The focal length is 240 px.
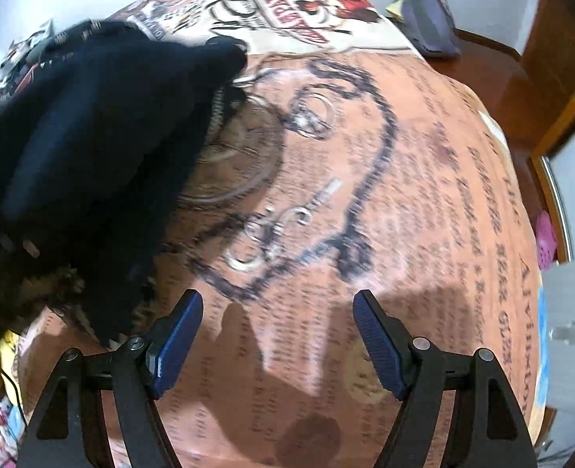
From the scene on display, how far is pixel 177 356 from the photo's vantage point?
3.02 inches

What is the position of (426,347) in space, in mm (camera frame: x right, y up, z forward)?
(50, -40, 70)

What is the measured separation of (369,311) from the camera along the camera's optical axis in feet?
0.313

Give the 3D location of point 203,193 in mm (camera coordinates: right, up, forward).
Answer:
(-59, 29, 166)

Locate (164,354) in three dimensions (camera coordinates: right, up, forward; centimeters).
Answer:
(-4.0, -4.0, 6.7)

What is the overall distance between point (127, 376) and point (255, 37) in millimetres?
357

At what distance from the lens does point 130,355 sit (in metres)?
0.062

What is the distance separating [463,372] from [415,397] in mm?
26

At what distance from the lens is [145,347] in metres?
0.068

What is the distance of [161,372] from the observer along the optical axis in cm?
6.1

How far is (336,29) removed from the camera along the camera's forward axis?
0.855 ft

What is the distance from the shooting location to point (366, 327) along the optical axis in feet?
0.314

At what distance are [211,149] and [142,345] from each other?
15.2 centimetres

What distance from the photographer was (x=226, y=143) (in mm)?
178

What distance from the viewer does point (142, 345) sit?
6.9 cm

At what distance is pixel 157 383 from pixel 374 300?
0.090 metres
